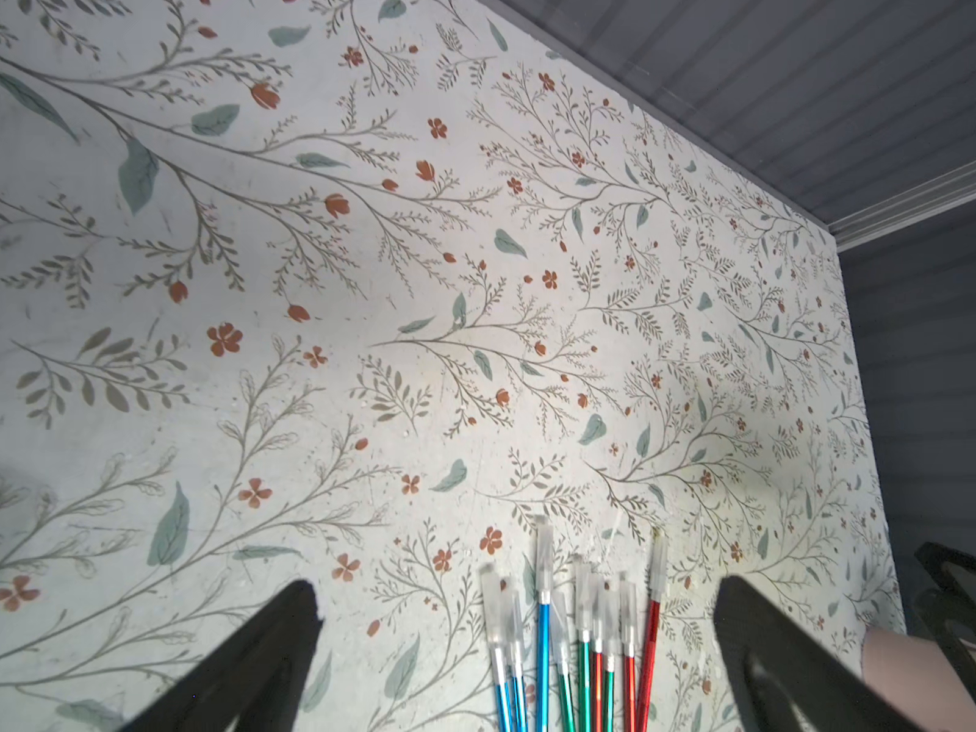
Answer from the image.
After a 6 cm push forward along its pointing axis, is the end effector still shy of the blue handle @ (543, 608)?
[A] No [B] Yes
B
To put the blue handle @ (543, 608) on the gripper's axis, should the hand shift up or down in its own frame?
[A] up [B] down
B
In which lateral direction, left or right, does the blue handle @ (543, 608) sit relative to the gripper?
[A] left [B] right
B
